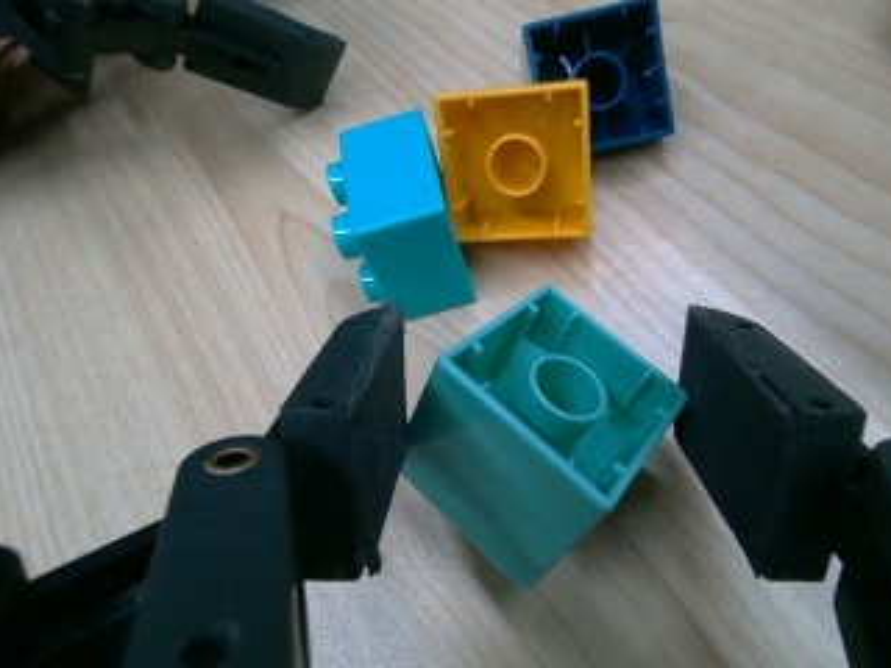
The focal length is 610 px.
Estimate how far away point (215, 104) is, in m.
0.199
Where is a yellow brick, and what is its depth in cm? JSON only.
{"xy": [516, 160], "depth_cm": 13.2}
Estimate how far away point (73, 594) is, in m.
0.061
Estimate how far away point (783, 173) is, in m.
0.144
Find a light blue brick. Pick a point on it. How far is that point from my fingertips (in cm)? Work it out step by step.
Where the fingertips would meet: pixel (541, 380), depth ≈ 11.2 cm
Light blue brick: pixel (399, 207), depth ≈ 11.7 cm
Ahead = object depth − fingertip depth = 11.7 − 11.2 = 0.5 cm
Right of the fingertips ≈ -2.7 cm
Down from the fingertips ≈ -3.3 cm
Straight-line distance = √(ahead² + right² + down²) = √(0.5² + (-2.7)² + (-3.3)²) = 4.3 cm
